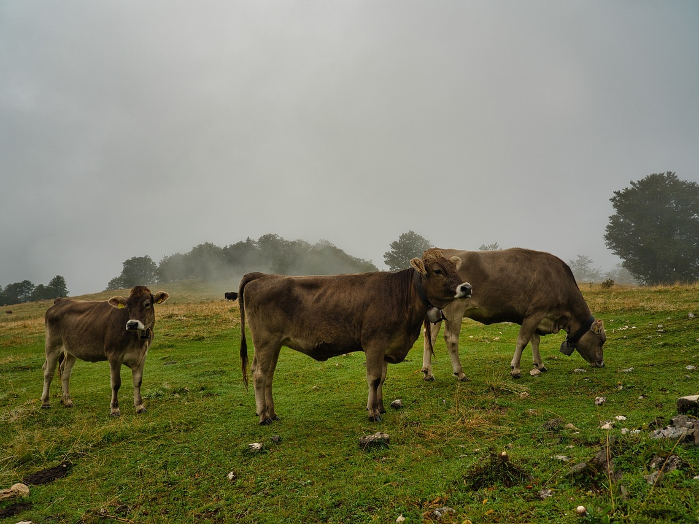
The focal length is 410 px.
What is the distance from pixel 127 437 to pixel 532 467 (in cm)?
661

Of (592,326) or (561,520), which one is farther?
(592,326)

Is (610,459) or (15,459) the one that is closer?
(610,459)

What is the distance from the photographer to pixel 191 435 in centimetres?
705

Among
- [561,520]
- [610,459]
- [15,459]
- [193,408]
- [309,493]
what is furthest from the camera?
[193,408]

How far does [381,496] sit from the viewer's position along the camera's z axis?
14.3ft

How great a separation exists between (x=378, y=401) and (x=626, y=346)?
8.03 meters

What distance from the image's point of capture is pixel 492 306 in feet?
31.6

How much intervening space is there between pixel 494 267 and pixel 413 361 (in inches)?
174

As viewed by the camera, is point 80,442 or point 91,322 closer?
point 80,442

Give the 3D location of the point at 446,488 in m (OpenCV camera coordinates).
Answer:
(1.01, 2.36, 4.26)

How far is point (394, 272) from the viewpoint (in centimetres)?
793

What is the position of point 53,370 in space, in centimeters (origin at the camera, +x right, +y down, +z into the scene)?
(-752, 277, 1040)

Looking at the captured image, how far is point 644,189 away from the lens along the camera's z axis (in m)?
55.2

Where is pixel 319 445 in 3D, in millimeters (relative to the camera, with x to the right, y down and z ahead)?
(-454, 2761, 6162)

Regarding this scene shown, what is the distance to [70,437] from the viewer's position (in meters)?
7.34

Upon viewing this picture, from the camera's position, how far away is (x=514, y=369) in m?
9.27

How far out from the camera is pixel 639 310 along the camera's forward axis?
1649cm

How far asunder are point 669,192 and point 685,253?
27.1ft

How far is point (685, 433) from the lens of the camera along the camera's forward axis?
3.97 meters

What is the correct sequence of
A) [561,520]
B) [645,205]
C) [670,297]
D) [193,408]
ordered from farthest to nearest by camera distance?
[645,205] > [670,297] > [193,408] > [561,520]

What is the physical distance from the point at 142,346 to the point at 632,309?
18.2 m

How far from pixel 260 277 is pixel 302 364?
243 inches
